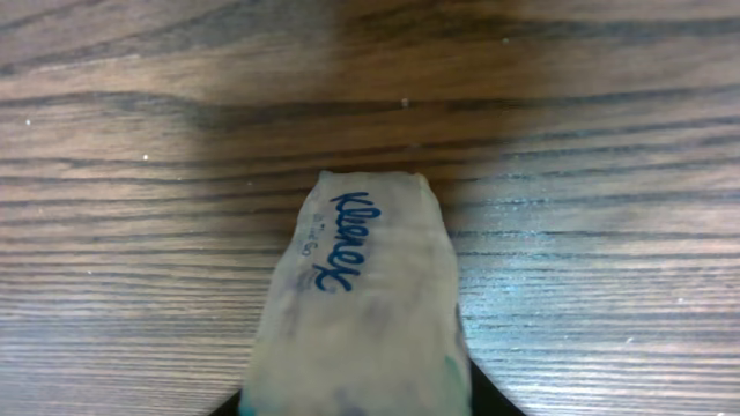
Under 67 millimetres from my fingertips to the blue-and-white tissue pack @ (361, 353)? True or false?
true
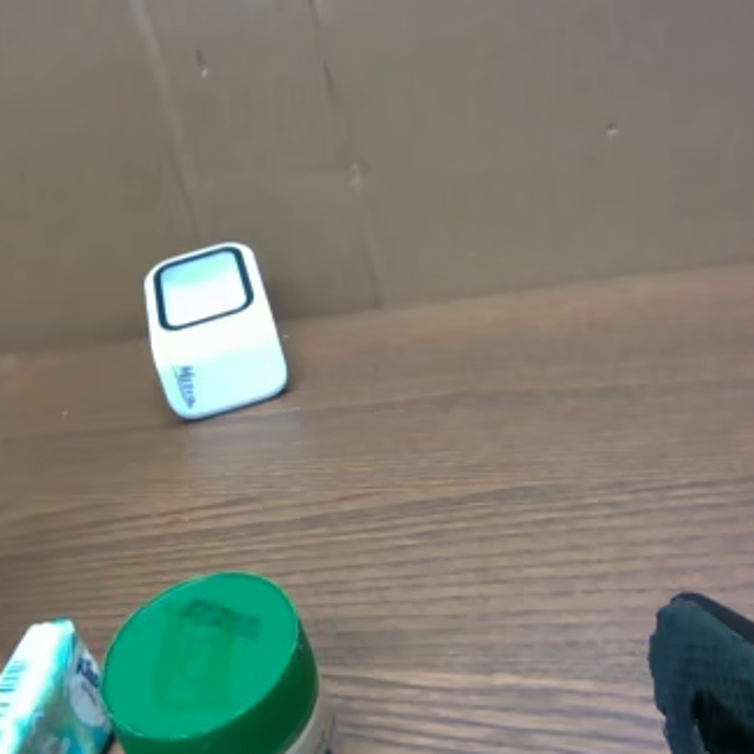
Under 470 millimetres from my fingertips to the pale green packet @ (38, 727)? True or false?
true
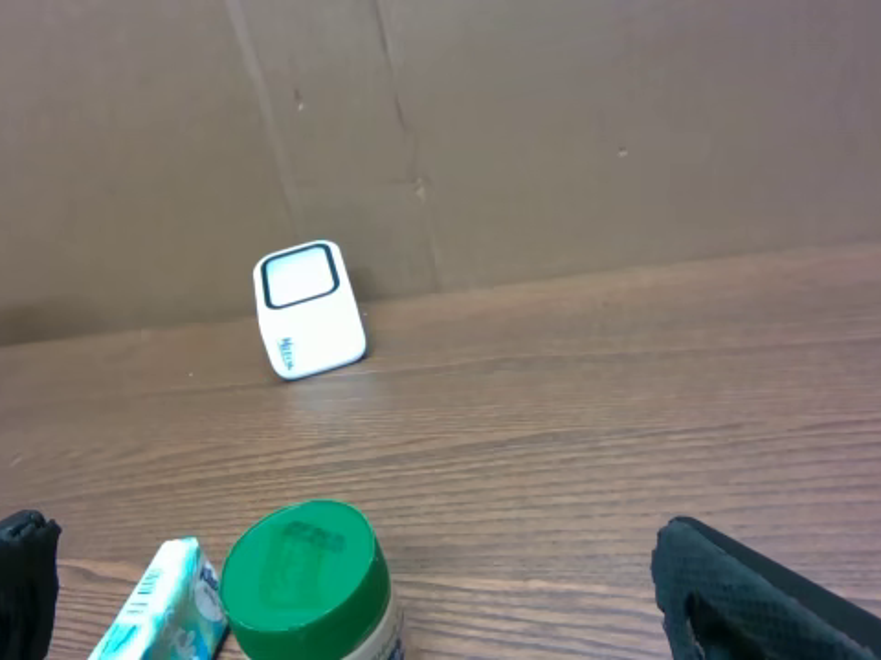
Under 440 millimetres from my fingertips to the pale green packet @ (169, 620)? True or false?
true
